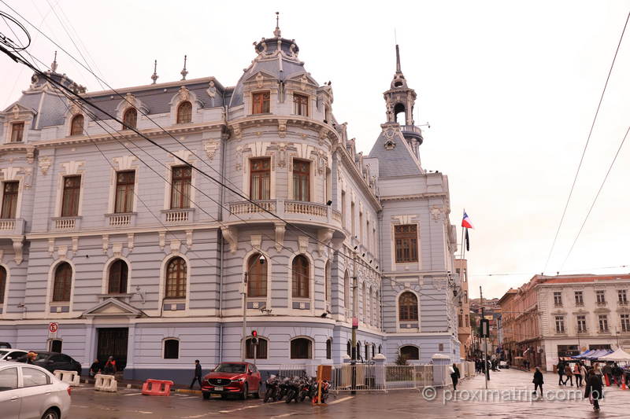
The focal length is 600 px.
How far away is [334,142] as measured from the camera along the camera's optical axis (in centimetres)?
3494

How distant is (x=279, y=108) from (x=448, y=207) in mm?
25442

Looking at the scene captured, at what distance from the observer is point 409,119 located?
61.3m

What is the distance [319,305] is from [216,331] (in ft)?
17.9

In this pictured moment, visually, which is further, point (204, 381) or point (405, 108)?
point (405, 108)

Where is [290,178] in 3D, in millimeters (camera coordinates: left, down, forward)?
(1318, -1632, 31688)

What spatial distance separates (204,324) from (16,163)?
16248 mm

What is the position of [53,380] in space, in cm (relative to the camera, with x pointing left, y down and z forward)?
(585, 383, 1335)

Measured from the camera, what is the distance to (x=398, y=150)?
5378 centimetres

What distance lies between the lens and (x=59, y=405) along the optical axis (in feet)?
42.9

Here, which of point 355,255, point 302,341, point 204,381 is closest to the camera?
point 204,381

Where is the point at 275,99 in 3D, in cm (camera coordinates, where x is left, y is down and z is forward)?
(217, -600, 3247)

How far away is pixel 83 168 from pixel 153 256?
732 centimetres

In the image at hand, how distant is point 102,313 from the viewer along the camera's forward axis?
32.2 m

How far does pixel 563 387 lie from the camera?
134 feet

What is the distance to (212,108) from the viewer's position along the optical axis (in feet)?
109

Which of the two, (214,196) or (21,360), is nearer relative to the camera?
(21,360)

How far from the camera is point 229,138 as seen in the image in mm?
33625

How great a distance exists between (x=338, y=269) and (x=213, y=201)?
818 centimetres

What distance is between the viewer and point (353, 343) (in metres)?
32.2

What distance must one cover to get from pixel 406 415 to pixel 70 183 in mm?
25248

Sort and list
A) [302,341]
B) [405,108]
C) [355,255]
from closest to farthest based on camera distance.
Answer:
[302,341]
[355,255]
[405,108]

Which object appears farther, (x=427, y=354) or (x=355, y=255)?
(x=427, y=354)
